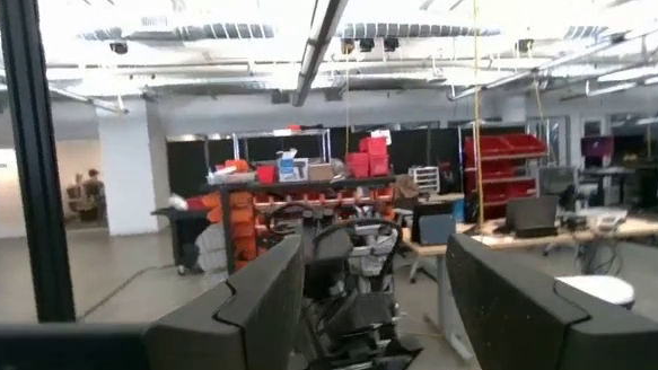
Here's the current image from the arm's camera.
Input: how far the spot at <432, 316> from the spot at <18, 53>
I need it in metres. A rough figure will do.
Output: 3.01 metres
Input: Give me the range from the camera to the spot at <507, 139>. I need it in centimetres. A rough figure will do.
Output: 488 centimetres
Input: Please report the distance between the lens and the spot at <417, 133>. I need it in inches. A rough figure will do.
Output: 192 inches
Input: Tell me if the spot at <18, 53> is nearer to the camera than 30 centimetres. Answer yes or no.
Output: no
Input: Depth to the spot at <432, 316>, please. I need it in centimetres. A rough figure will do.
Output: 293 centimetres
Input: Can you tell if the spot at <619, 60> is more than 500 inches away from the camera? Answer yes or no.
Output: no
